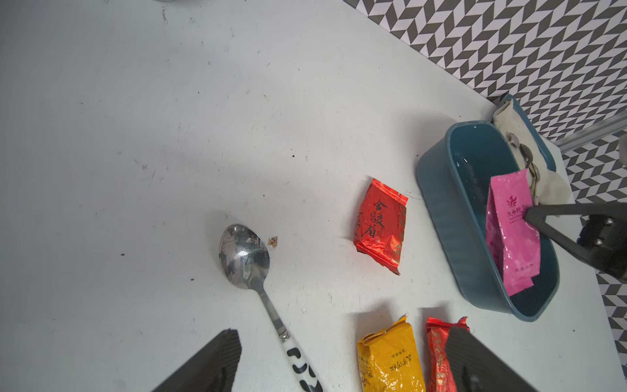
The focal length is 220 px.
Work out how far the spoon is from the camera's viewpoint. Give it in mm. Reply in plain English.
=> Measured from the camera, the spoon is 172 mm away.
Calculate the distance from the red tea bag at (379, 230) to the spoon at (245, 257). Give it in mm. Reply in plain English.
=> The actual distance between the red tea bag at (379, 230) and the spoon at (245, 257) is close to 137 mm.
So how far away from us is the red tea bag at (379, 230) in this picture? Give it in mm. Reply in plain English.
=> The estimated depth of the red tea bag at (379, 230) from the camera is 233 mm.
